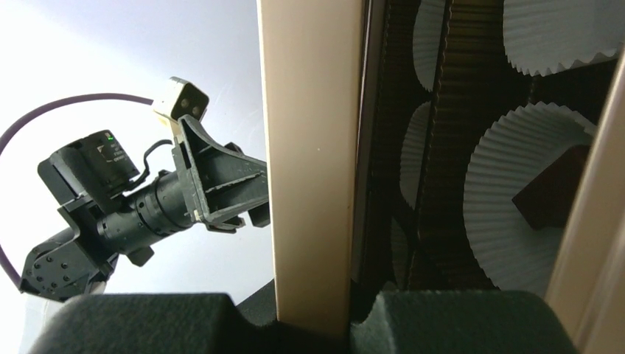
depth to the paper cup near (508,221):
13.8 centimetres
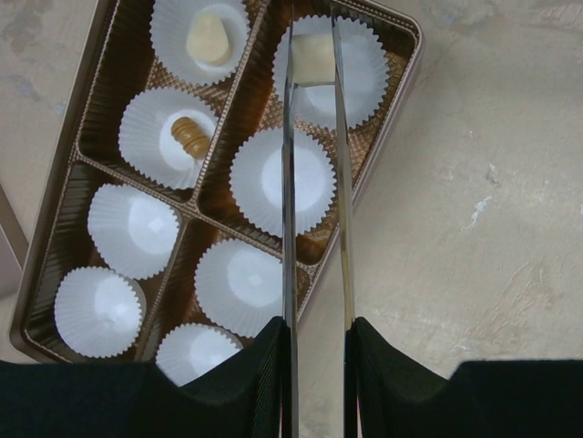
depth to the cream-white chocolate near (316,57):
16.8 centimetres
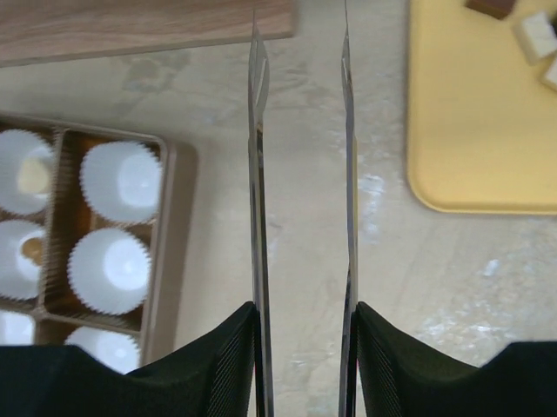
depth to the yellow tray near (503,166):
29.7 centimetres
